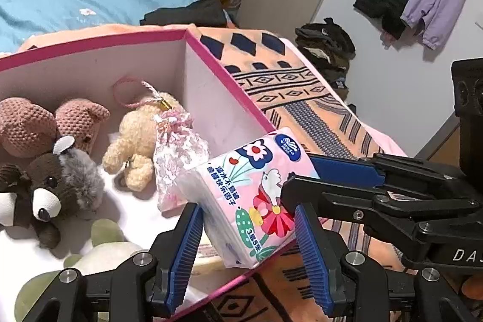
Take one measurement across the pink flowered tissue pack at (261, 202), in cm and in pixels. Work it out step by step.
Physical size ≈ 5.2 cm
Endpoints: (231, 151), (286, 243)
Apparent size = √((286 − 231)² + (243 − 151)²) = 107 px
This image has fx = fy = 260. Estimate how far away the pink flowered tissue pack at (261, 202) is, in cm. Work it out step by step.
Depth = focal length × physical size / apparent size = 260 × 5.2 / 107 = 12.6 cm
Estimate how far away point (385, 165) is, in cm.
15.7
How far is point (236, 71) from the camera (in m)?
0.43
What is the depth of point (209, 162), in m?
0.12
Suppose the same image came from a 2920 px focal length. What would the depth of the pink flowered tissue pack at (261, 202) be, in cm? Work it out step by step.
Depth = focal length × physical size / apparent size = 2920 × 5.2 / 107 = 141.9 cm
